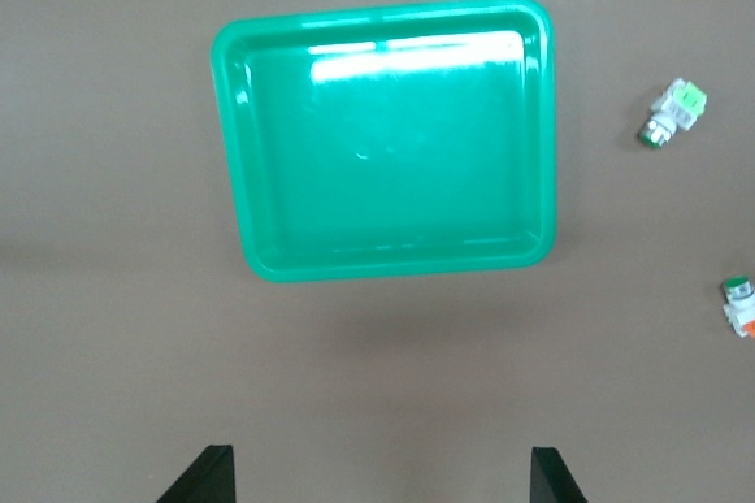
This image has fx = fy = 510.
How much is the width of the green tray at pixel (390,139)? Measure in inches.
12.9 inches
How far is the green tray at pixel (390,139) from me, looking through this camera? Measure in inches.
20.9 inches
